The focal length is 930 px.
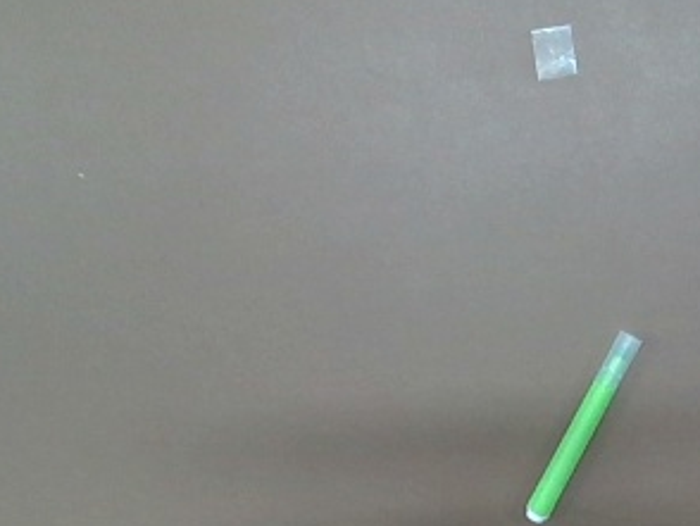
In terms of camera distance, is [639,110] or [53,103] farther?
[53,103]

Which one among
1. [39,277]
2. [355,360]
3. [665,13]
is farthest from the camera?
[39,277]

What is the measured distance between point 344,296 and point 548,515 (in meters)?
0.19

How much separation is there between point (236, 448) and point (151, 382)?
0.226ft

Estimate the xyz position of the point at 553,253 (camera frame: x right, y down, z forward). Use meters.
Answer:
(0.124, -0.006, 0.555)

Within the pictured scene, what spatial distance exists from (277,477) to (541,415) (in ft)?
0.57

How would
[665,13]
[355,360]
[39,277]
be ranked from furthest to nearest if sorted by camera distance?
1. [39,277]
2. [355,360]
3. [665,13]

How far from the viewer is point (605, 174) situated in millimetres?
545

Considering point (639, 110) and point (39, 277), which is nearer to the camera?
point (639, 110)

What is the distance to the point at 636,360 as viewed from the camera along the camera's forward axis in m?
0.55

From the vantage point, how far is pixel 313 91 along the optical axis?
1.905ft

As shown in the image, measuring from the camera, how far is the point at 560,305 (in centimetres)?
55.5

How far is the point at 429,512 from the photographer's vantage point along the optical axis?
58.0cm

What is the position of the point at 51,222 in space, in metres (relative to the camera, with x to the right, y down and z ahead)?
(-0.184, -0.024, 0.621)

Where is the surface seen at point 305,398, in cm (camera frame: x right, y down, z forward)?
(-2.6, 8.6, 59.3)

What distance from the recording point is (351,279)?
58.2cm

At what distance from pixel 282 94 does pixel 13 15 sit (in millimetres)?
173

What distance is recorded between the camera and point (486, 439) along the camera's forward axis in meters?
0.57

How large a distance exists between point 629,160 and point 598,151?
0.064 feet

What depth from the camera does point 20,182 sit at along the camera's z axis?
624 millimetres

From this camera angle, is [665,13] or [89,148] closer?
[665,13]

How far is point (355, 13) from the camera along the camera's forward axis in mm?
572

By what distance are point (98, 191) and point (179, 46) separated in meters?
0.10
